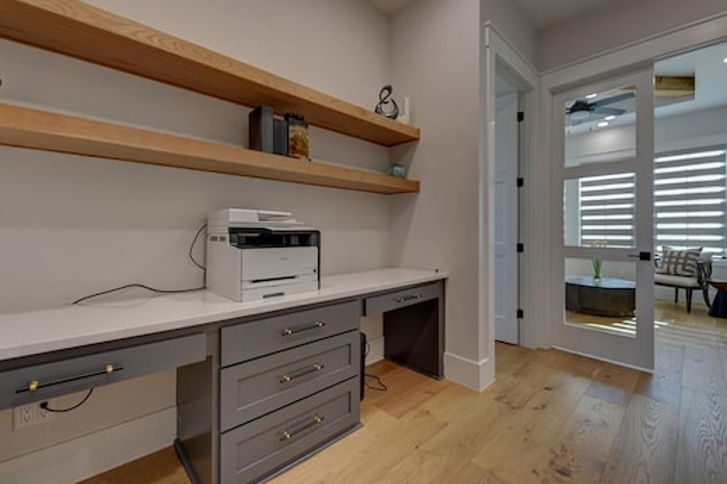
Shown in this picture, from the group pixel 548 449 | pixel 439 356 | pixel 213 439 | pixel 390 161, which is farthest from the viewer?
pixel 390 161

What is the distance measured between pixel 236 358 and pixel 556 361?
2.45 meters

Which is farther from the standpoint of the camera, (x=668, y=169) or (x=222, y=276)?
(x=668, y=169)

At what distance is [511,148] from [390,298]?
1.97m

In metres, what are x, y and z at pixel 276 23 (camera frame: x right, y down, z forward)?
(-0.54, -1.39, 2.09)

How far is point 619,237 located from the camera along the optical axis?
2451mm

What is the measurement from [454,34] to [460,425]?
8.21ft

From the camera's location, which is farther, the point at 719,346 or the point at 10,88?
the point at 719,346

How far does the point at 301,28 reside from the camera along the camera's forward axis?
2.20 meters

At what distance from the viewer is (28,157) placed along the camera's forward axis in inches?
54.2

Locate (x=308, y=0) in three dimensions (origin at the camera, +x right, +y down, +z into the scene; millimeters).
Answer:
(-361, -1655, 2233)

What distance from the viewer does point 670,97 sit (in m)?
3.77

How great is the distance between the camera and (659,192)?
4.73 meters

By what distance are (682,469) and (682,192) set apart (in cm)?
494

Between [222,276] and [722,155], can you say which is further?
[722,155]

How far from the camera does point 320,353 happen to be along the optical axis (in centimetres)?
157

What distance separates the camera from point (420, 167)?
8.11ft

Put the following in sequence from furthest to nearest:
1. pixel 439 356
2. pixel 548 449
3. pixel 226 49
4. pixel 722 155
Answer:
pixel 722 155 → pixel 439 356 → pixel 226 49 → pixel 548 449

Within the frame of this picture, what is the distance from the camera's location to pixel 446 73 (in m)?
2.29

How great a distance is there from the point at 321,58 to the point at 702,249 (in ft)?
18.6

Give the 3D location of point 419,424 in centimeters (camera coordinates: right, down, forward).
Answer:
(32, 99, 178)

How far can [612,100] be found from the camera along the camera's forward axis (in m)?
2.51

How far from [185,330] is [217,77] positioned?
1.18 meters
